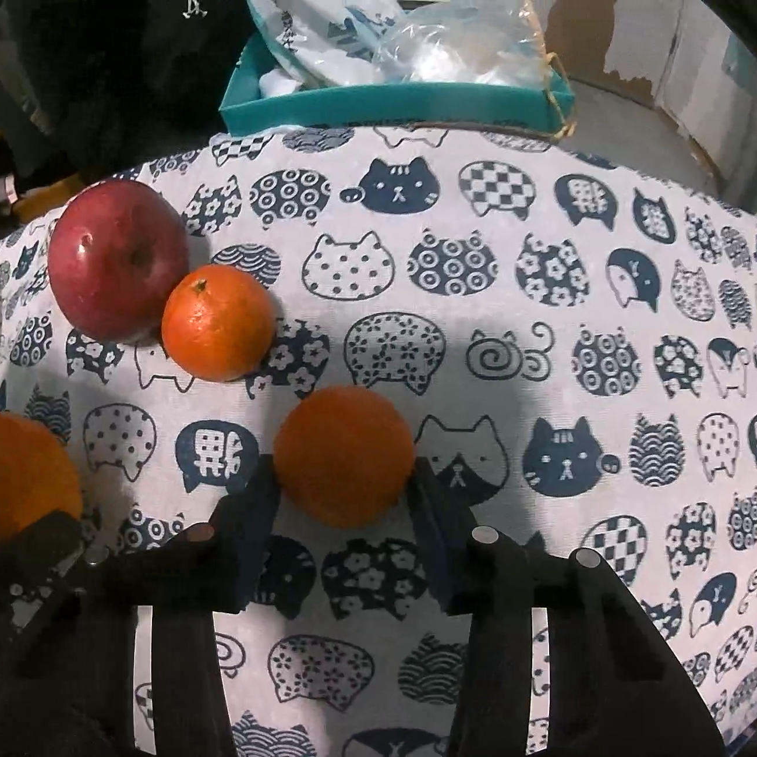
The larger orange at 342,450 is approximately 4.1 centimetres in width.
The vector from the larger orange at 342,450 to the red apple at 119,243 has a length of 11.3 centimetres.
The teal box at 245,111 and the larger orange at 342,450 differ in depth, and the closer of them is the larger orange.
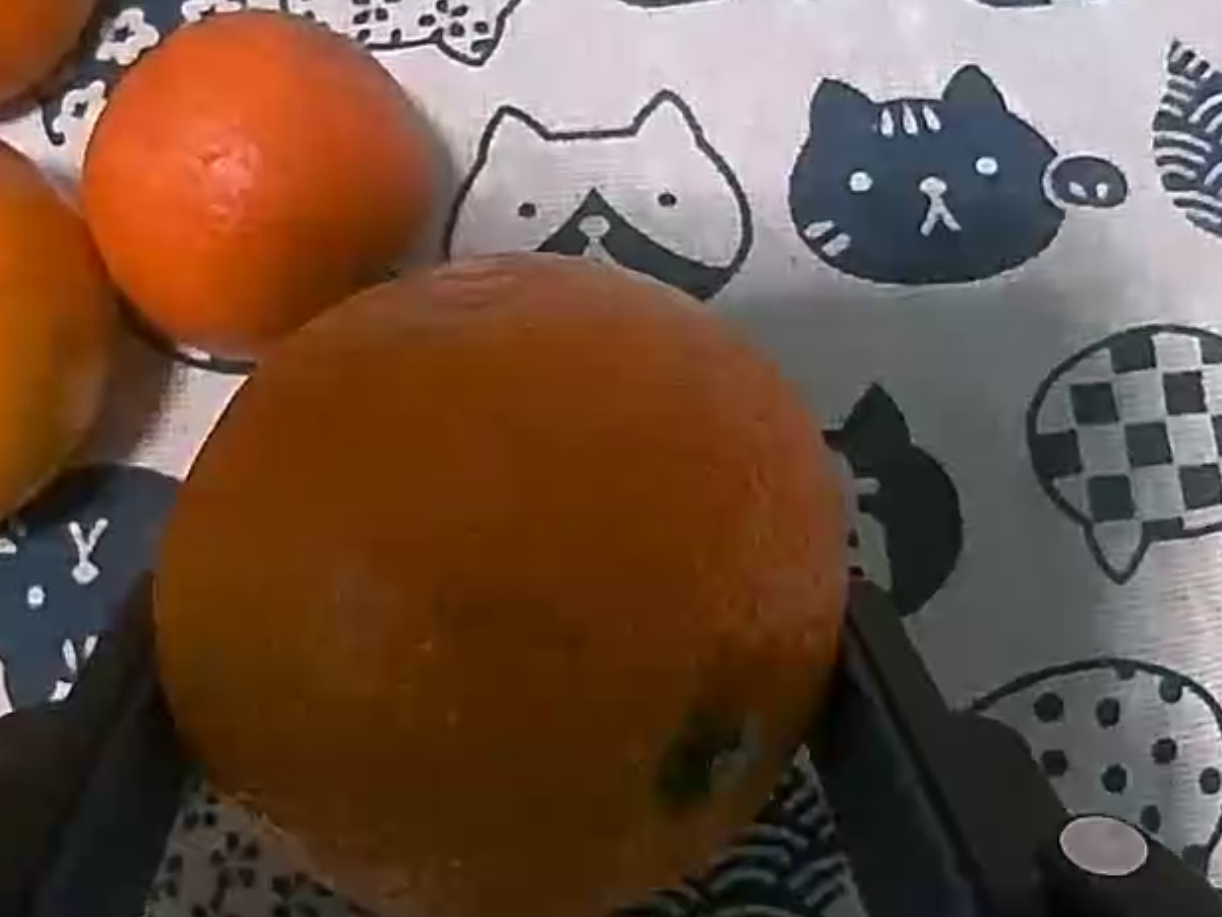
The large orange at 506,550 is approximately 5.3 centimetres in width.
